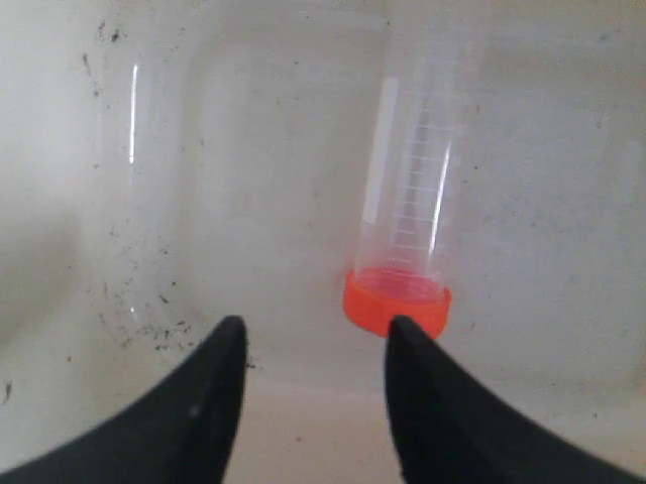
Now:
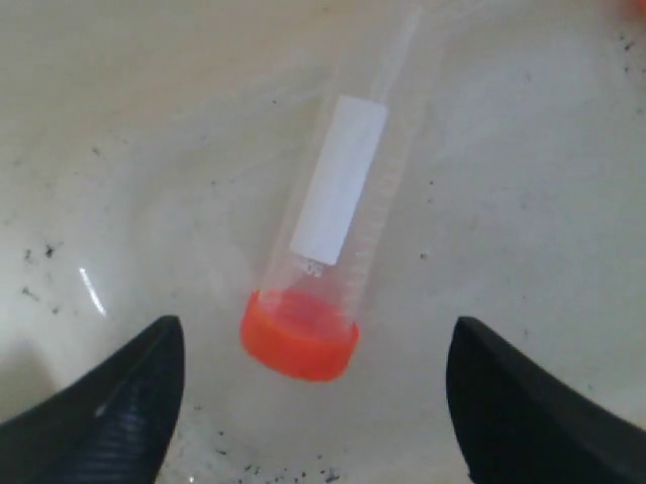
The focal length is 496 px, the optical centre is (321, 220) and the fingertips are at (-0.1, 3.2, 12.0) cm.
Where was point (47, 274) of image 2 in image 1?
[106, 57]
